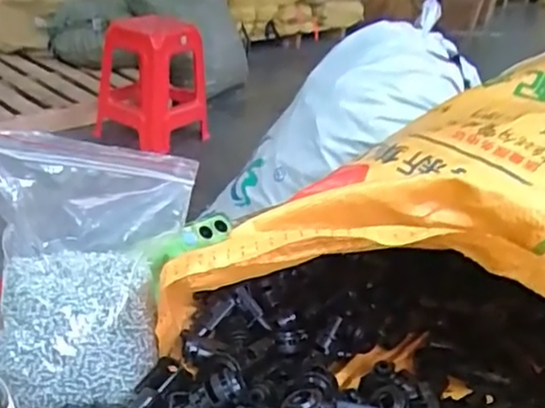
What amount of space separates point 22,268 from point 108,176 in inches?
3.79

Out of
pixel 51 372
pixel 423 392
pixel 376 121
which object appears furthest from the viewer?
pixel 376 121

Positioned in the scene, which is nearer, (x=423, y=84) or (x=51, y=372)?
(x=51, y=372)

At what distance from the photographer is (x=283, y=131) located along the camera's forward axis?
1.176 metres

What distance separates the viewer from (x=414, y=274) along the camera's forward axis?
683 millimetres

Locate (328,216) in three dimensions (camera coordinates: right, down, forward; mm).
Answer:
(38, 10, 446)

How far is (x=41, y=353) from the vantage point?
407 mm

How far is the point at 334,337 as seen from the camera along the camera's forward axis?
0.529m

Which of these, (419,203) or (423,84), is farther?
(423,84)

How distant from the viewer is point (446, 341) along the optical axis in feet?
1.884

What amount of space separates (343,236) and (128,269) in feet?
0.529

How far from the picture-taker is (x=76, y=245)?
46.7cm

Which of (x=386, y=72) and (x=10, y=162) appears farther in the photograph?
(x=386, y=72)

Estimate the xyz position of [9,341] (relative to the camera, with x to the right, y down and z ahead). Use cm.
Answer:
(-18.6, 9.7, 41.5)

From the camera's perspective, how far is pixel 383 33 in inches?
47.30

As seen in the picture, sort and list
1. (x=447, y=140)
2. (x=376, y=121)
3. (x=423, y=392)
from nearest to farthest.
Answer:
1. (x=423, y=392)
2. (x=447, y=140)
3. (x=376, y=121)

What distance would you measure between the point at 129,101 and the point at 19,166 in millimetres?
2517

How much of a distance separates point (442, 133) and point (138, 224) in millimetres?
338

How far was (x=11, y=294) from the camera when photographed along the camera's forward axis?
0.429 m

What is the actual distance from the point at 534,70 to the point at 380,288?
0.284 meters

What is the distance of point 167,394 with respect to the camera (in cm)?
41.8

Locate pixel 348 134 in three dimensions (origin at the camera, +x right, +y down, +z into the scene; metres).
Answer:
(0.120, -0.111, 1.084)

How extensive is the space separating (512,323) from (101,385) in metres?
0.381
